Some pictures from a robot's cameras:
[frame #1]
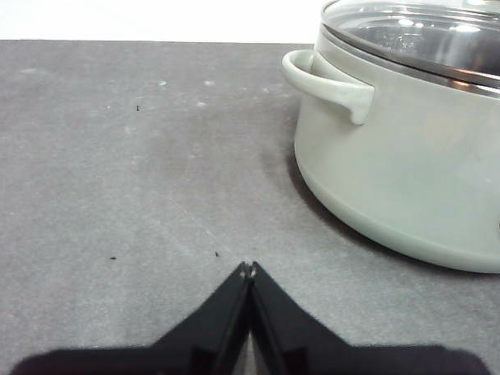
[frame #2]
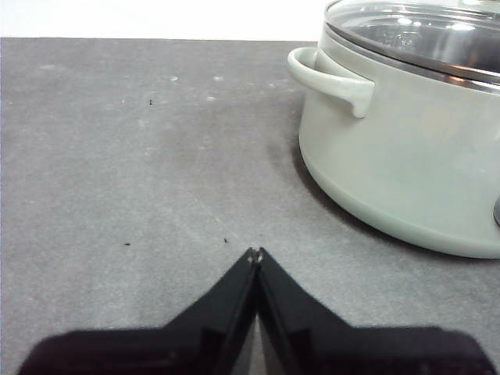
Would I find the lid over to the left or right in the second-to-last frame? right
